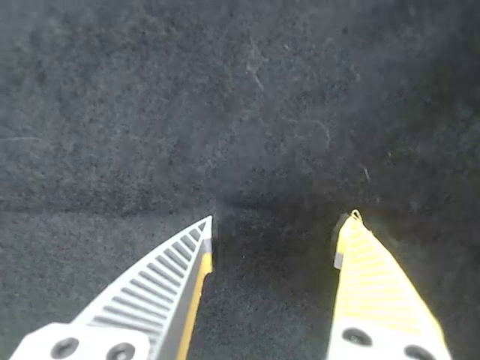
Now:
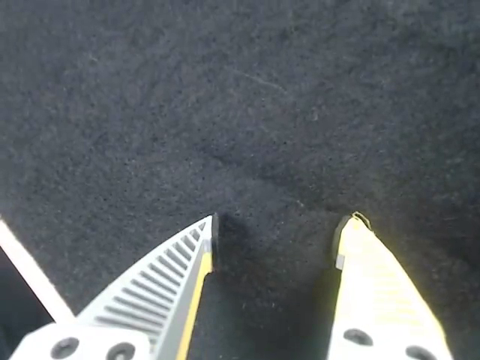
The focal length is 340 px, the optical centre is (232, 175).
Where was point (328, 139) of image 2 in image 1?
[92, 160]
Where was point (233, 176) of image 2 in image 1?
[41, 220]
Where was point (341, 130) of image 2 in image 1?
[97, 149]
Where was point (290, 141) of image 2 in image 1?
[65, 174]
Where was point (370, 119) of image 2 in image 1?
[113, 130]
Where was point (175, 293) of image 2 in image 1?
on the gripper
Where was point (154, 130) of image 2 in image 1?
out of view
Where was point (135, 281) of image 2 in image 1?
on the gripper
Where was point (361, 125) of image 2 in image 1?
[110, 138]
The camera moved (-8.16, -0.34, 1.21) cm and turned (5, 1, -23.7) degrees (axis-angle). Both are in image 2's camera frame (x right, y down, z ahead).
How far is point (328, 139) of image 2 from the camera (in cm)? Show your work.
Same point in image 1: (92, 160)
Lens distortion: small
With the camera's turn undone = (92, 160) rotated by (-5, -1, 23.7) degrees = (98, 133)
Disparity in x = 98 - 328 = -230 px
Pixels from centre = 98 - 232 = -134 px
Depth = (focal length * move right - pixels from centre * move ahead) / disparity = (340 * (-8.16) - (-134) * 1.21) / (-230) = (-2774.4 - (-162.14)) / (-230) = -2612.26 / (-230) = 11.4 cm
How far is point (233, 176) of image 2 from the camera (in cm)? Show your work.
Same point in image 1: (41, 220)
Lens distortion: small
With the camera's turn undone = (41, 220) rotated by (-5, -1, 23.7) degrees = (24, 167)
Disparity in x = 24 - 233 = -209 px
Pixels from centre = 24 - 232 = -208 px
Depth = (focal length * move right - pixels from centre * move ahead) / disparity = (340 * (-8.16) - (-208) * 1.21) / (-209) = (-2774.4 - (-251.68)) / (-209) = -2522.72 / (-209) = 12.1 cm
